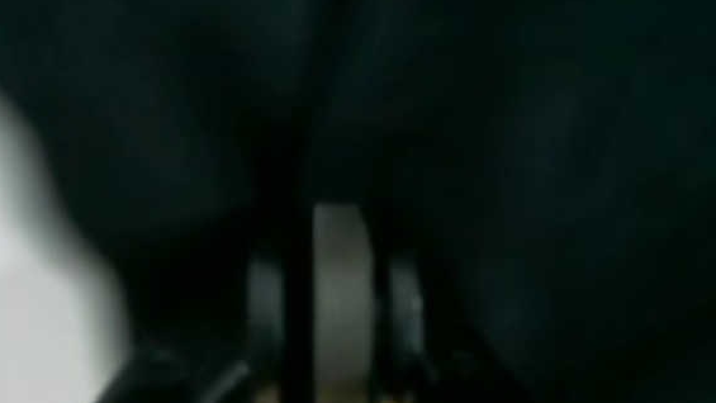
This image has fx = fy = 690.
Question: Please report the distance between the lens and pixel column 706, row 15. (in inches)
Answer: 4 inches

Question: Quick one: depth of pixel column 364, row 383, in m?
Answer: 0.09 metres

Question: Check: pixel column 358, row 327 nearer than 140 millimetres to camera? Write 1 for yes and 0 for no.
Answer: 1

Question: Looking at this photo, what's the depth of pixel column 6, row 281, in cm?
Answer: 15 centimetres

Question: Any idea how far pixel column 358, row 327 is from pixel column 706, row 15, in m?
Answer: 0.07 metres

